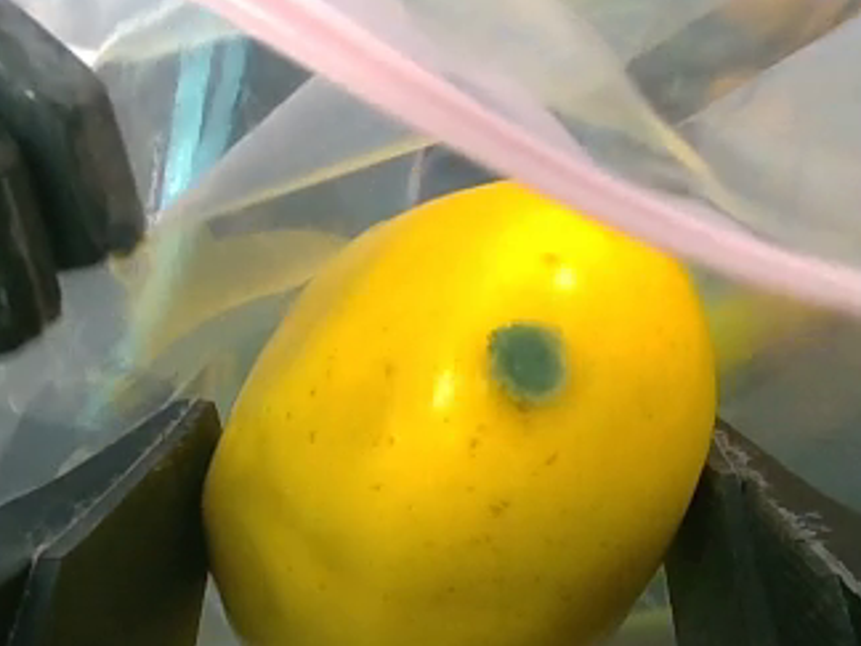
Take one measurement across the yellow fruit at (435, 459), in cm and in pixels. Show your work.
Actual span ≈ 4.9 cm
Edge pixels: (254, 369), (651, 568)
Apparent span = √((651 − 254)² + (568 − 369)²) = 444 px
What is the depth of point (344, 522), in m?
0.100
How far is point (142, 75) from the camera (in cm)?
48.3
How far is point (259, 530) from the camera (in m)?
0.111
